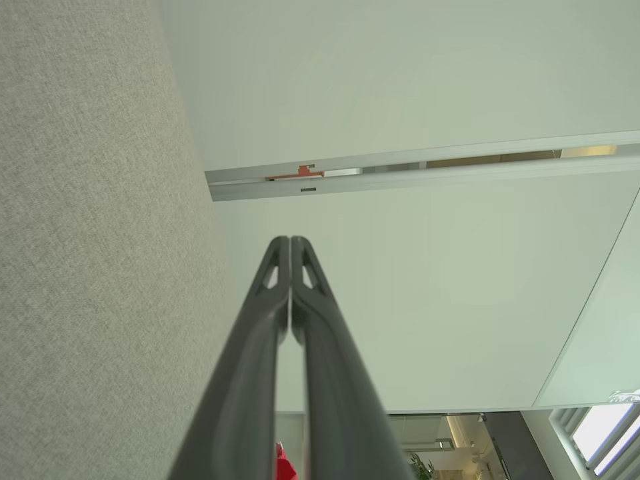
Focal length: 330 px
Operator: I want to know how far the surface at (2, 117) is from the camera. Reply in plain English.
Robot: The distance between the lens and the surface at (2, 117) is 13.1 centimeters.
Operator: Work out how far the surface at (34, 67) is from the camera's viewpoint. Reply in plain English.
Robot: Seen from the camera, the surface at (34, 67) lies at a depth of 14.8 centimeters.
Operator: Quick sanity check: the surface at (258, 215) more than 100 centimeters out from the camera? (yes/no)
Robot: no
